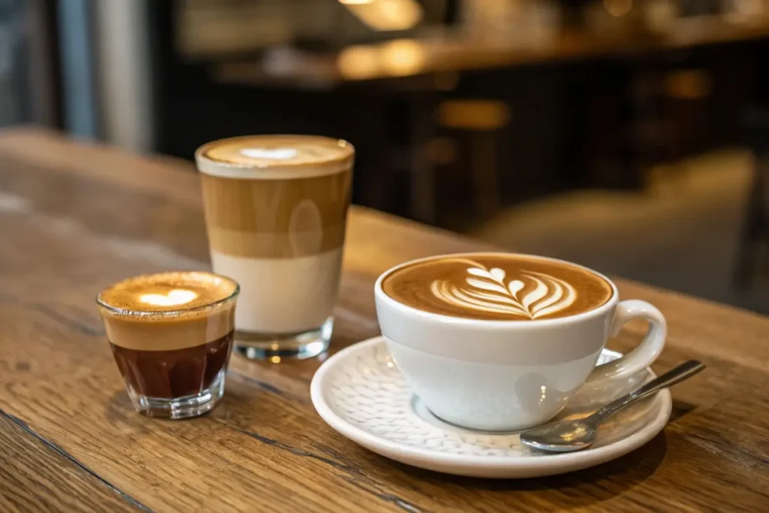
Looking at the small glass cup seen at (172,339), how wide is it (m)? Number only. 0.068
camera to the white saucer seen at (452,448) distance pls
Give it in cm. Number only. 57.4
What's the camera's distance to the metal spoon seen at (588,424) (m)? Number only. 0.577
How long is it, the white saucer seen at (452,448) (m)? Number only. 0.154
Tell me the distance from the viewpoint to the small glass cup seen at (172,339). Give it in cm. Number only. 60.6
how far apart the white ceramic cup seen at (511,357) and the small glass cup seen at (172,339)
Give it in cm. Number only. 16.0
